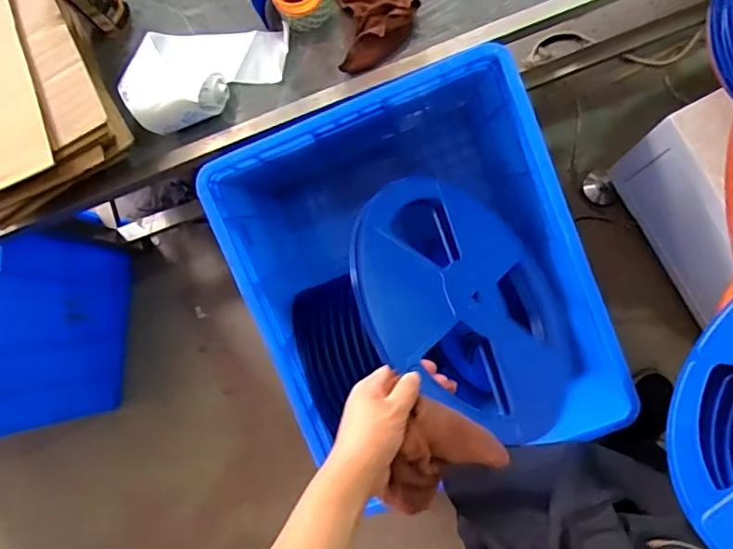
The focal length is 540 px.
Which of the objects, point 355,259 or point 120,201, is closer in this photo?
point 355,259

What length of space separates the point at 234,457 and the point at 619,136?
3.868 ft

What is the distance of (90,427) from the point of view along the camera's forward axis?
1.33 meters

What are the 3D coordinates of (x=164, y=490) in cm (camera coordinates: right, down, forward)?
(-48.7, 52.1, 129.6)

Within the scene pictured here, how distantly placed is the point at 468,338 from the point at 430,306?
7.3cm

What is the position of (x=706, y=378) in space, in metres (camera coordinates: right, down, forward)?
(0.304, 0.093, 0.481)

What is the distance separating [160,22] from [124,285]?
620 millimetres

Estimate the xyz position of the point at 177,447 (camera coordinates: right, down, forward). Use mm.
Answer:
(-455, 417, 1294)

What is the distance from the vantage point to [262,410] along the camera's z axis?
135.0cm

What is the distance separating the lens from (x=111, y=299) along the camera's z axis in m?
1.21

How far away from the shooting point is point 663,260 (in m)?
1.05

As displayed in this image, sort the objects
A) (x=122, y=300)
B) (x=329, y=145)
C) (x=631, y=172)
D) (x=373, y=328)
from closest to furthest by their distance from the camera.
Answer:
(x=373, y=328) < (x=631, y=172) < (x=329, y=145) < (x=122, y=300)

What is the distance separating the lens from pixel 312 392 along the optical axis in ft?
2.82

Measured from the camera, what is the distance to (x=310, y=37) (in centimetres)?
83.8

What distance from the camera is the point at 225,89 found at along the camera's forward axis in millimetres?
828

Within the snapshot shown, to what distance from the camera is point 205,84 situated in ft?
2.62

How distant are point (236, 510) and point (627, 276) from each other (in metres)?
1.06

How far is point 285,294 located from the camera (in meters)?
0.93

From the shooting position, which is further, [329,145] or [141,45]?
[329,145]

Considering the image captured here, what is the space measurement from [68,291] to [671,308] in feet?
4.08

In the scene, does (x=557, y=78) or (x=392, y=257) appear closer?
(x=392, y=257)

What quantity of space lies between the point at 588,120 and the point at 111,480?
4.686ft

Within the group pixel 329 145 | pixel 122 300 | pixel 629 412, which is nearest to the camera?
pixel 629 412
